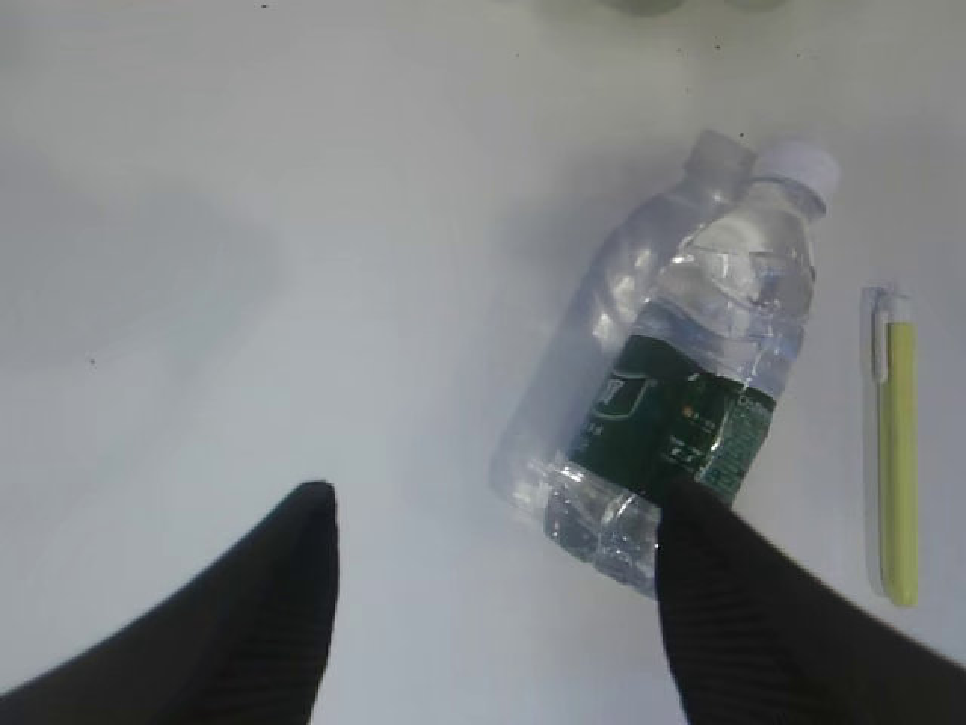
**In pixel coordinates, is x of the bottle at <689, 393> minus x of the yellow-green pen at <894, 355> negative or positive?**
Negative.

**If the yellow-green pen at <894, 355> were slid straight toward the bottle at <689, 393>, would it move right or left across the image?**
Left.

